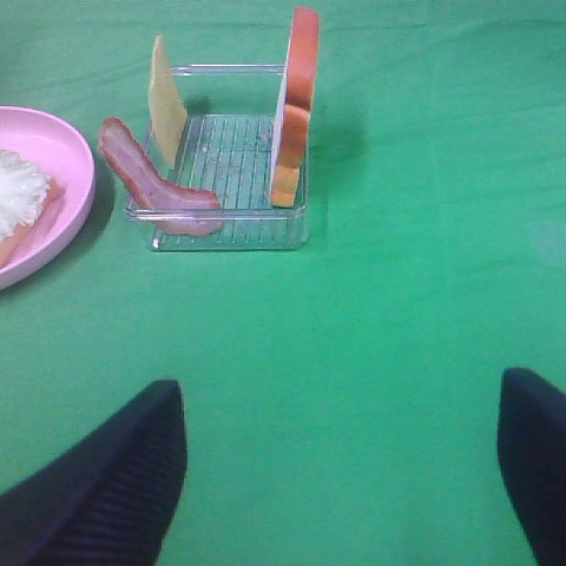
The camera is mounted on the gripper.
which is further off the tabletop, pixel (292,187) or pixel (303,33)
pixel (303,33)
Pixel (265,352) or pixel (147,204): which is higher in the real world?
pixel (147,204)
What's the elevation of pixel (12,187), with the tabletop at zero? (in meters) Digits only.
0.027
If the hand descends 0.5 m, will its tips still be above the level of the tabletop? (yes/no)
No.
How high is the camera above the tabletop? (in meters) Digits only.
0.354
